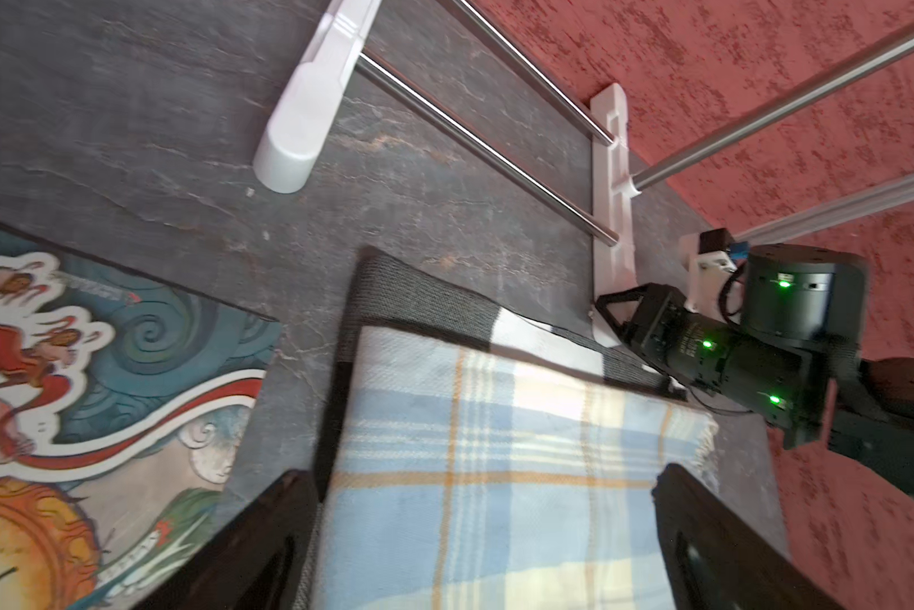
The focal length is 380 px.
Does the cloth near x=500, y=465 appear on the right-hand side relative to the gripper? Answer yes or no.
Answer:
yes
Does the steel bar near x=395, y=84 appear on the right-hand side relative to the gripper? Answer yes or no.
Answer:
no
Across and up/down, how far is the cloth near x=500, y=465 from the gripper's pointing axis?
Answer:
13 millimetres right; 157 millimetres down
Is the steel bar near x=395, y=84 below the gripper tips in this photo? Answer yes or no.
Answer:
no
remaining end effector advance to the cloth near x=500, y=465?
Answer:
124 millimetres
